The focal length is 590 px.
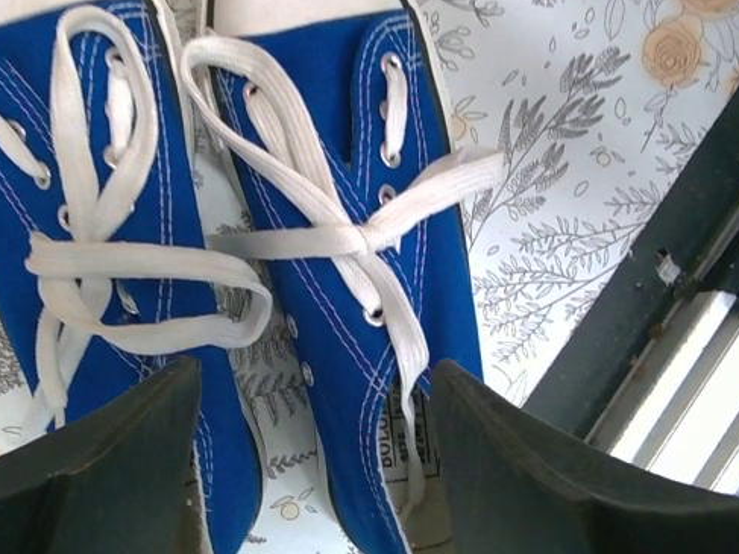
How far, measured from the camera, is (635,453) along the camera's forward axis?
0.262 meters

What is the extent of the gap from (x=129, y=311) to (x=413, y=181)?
0.342 ft

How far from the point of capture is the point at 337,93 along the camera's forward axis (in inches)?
8.00

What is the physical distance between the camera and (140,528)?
0.098 metres

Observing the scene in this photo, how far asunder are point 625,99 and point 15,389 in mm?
283

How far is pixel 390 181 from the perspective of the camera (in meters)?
0.203

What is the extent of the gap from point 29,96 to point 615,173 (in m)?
0.231

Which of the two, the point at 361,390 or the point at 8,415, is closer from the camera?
the point at 361,390

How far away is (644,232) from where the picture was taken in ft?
0.933

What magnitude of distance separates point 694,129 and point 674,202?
35 millimetres

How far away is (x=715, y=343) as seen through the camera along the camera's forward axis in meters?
0.268

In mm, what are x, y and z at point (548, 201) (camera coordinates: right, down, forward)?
(76, -32, 259)

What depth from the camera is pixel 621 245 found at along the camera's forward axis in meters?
0.263

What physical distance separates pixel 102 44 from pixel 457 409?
15.5 centimetres

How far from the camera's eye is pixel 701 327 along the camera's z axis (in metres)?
0.267

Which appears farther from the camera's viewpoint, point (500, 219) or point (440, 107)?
point (500, 219)

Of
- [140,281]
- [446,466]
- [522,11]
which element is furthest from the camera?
[522,11]

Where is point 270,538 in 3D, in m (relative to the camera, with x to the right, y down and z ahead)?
(-0.041, 0.108, 0.237)

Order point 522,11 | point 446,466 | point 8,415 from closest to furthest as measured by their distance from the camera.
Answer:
1. point 446,466
2. point 8,415
3. point 522,11

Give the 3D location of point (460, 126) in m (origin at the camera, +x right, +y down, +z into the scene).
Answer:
(0.038, -0.063, 0.254)

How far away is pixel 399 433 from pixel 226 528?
6.3cm

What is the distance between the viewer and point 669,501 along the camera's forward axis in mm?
64

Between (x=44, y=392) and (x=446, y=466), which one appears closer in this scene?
(x=446, y=466)
